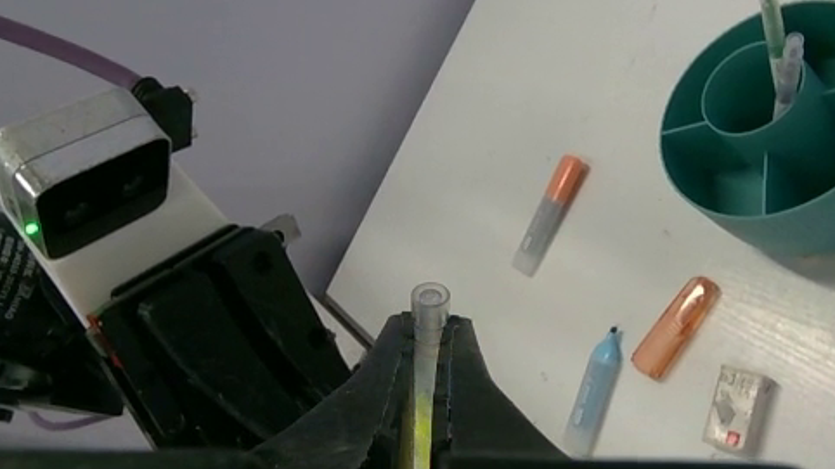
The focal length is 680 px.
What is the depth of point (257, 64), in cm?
80.2
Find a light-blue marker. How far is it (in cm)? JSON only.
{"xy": [579, 438], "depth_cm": 53.5}
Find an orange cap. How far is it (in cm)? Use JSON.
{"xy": [569, 175], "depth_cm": 62.9}
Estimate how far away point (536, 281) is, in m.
0.634
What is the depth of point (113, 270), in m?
0.216
